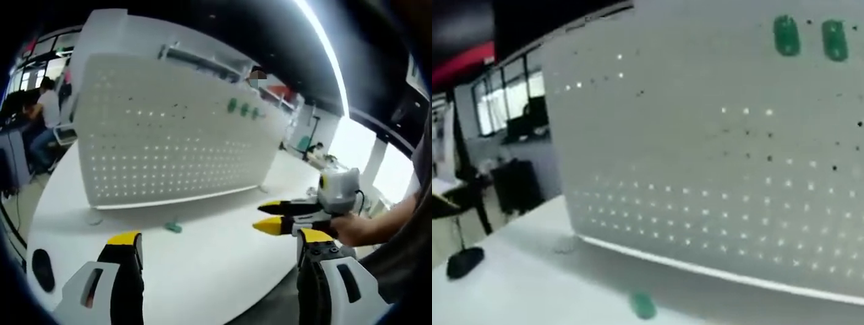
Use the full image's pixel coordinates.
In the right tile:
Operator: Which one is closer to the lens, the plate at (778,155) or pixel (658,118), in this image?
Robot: plate at (778,155)
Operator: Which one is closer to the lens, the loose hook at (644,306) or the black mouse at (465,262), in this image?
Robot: loose hook
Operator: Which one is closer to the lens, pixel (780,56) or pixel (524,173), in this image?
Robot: pixel (780,56)
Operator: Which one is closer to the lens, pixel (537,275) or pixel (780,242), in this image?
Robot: pixel (780,242)
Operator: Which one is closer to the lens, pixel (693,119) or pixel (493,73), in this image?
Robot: pixel (693,119)
